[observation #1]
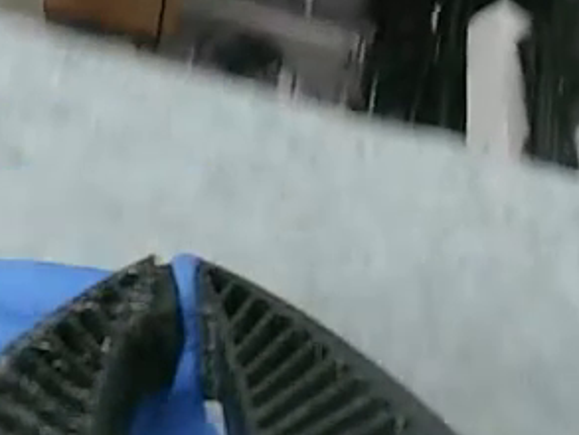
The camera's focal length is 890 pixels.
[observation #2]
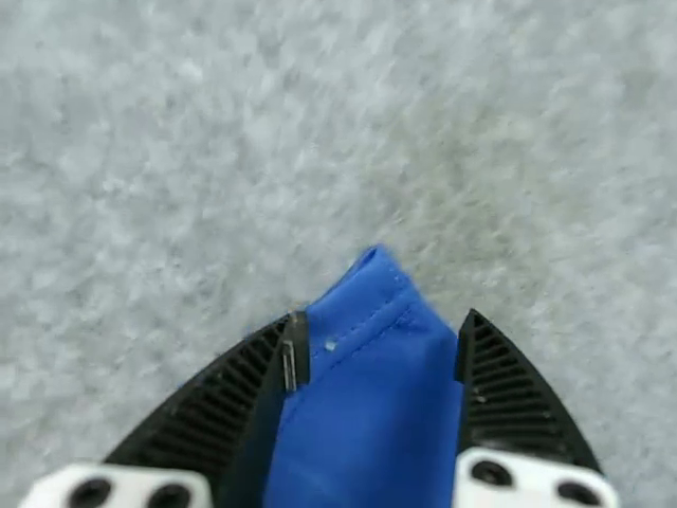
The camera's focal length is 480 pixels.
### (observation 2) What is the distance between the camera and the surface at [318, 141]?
14.3 cm

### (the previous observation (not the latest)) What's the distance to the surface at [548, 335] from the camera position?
36.3 cm

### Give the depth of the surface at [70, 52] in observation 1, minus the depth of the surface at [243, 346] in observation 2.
27.9 cm

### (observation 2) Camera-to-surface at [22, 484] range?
12.0 cm

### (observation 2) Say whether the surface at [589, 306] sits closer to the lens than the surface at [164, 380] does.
no

